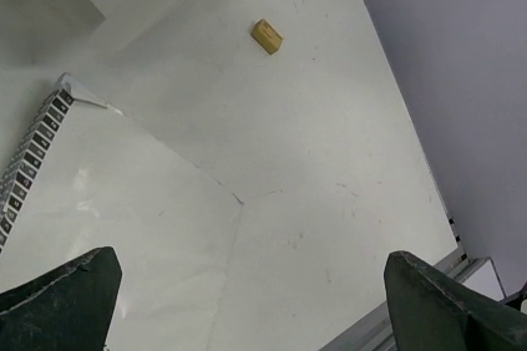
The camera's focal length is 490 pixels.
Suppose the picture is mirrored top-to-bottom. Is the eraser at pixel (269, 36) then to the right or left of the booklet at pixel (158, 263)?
right

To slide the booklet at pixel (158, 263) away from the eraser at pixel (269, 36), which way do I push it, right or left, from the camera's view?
left

